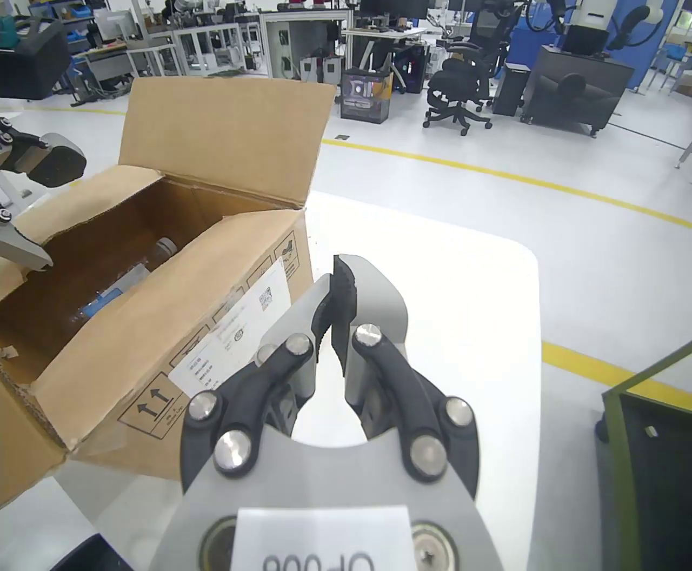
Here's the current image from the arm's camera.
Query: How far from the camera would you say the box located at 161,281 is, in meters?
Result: 0.214 m.
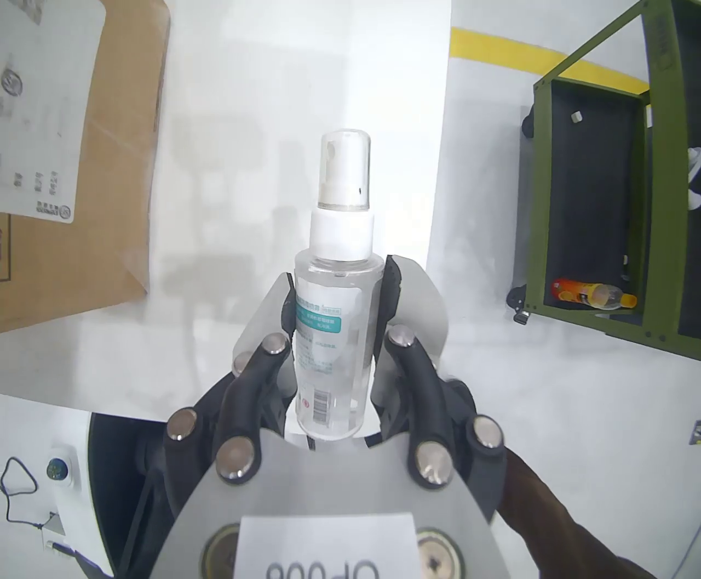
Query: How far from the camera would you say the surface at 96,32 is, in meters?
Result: 0.130 m.
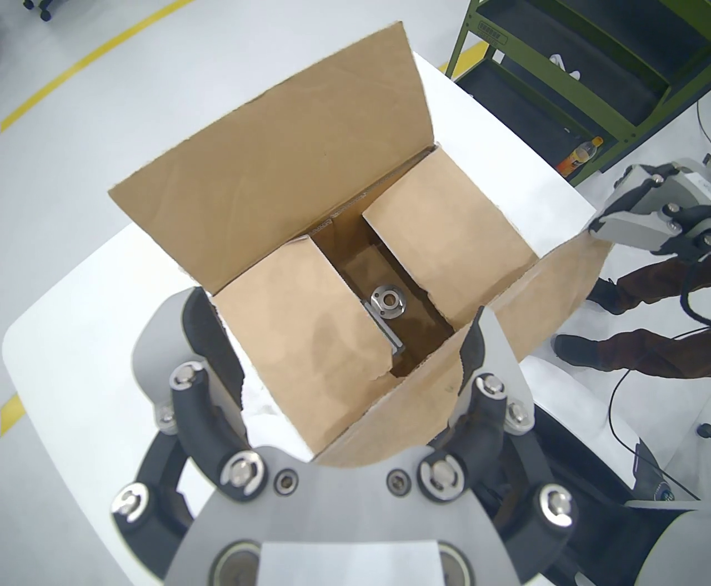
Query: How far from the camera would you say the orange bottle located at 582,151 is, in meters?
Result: 0.924 m.
